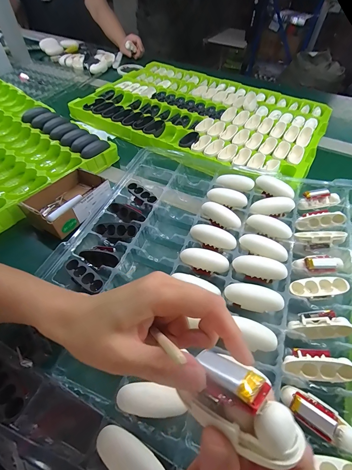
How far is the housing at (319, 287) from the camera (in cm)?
29.5
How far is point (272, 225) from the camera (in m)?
0.354
